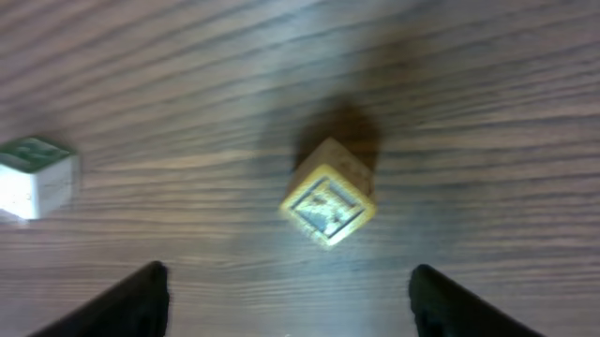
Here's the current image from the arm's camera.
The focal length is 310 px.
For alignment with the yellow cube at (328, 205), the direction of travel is right.
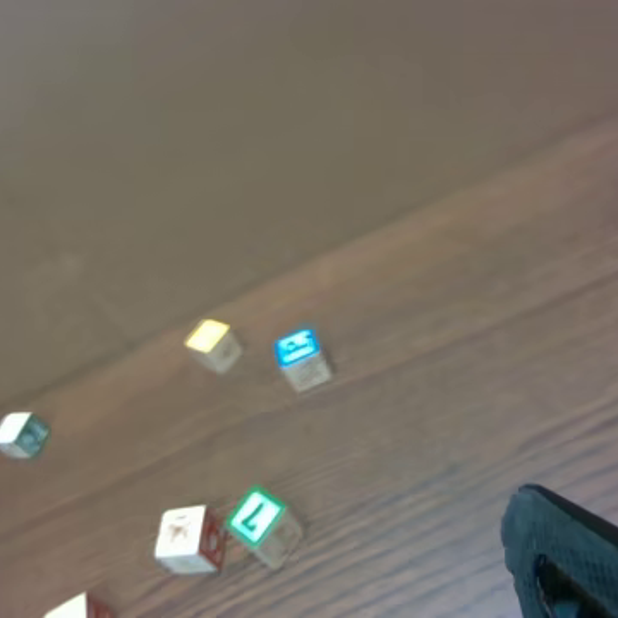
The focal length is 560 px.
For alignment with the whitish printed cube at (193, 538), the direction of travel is left.
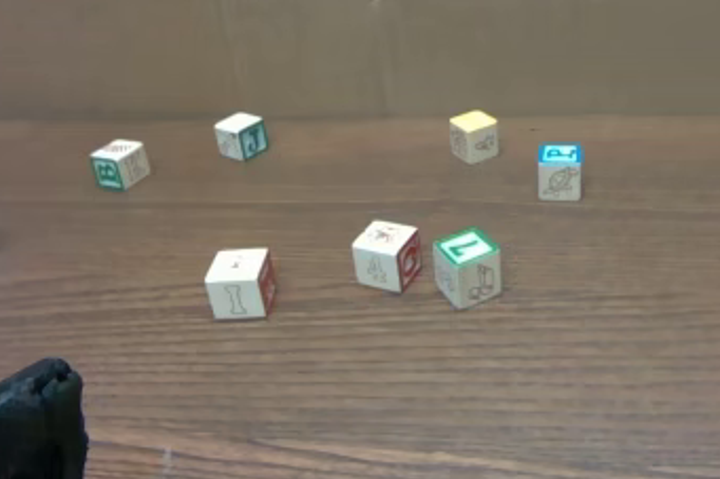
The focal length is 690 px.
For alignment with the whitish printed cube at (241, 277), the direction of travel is left.
